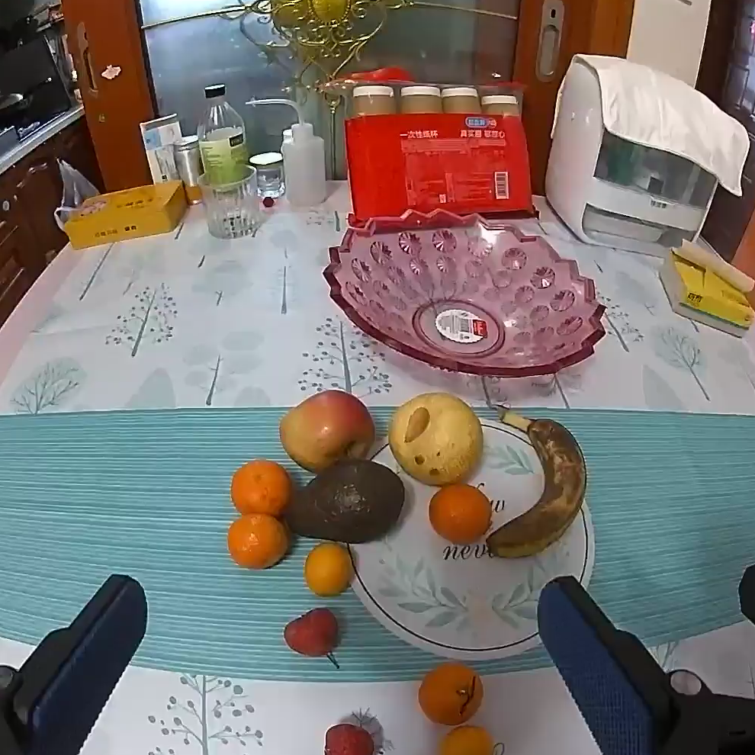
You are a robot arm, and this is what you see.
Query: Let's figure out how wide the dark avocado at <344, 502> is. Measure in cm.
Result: ~7.6 centimetres
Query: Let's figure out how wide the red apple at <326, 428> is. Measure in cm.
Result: ~6.8 centimetres
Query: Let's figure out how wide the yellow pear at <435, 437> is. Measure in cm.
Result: ~7.0 centimetres
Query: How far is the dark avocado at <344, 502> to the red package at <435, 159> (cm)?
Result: ~49.4 centimetres
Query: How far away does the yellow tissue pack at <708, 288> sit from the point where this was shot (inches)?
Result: ~18.1 inches
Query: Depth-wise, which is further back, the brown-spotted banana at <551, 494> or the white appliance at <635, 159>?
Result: the white appliance
